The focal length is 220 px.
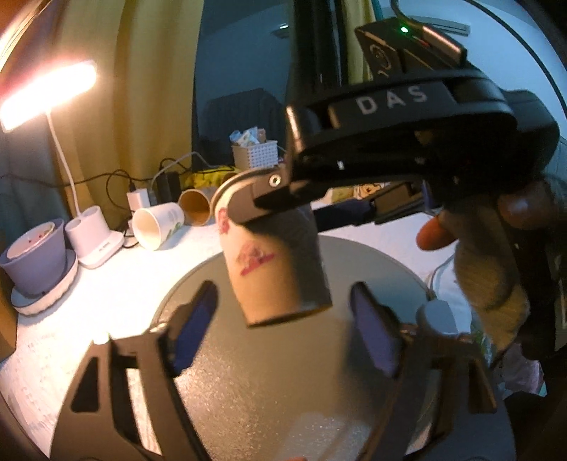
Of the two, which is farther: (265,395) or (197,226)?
(197,226)

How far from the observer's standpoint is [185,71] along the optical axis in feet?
1.155

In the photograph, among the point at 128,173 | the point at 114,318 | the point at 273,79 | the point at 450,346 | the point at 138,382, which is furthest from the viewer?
the point at 273,79

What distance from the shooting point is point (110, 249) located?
29.8 cm

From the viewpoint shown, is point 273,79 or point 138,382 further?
point 273,79

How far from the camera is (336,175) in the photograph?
0.079 metres

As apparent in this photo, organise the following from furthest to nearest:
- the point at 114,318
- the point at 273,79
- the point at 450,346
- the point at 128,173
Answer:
the point at 273,79 → the point at 128,173 → the point at 114,318 → the point at 450,346

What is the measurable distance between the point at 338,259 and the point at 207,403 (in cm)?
23.2

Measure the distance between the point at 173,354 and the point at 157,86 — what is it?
487 millimetres

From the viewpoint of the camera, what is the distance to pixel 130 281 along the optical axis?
0.249 m

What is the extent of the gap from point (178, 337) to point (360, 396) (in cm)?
14.3

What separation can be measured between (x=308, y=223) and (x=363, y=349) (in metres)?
0.130

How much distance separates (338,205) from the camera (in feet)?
0.517

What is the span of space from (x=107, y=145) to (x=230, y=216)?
0.428 m

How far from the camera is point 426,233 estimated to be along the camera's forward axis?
0.111 meters

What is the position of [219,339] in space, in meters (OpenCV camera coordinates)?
(-0.059, 0.103, 0.180)

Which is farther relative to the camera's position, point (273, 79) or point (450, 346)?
point (273, 79)

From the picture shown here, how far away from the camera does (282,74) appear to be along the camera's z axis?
0.940 meters

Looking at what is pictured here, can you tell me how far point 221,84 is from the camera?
26.89 inches

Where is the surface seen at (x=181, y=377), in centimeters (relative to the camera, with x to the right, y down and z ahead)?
(-8.6, 12.6, 13.9)

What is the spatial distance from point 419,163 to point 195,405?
0.699ft

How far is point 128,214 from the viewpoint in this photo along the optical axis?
0.379m

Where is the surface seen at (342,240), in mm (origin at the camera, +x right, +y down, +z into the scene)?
(92, 17, 324)
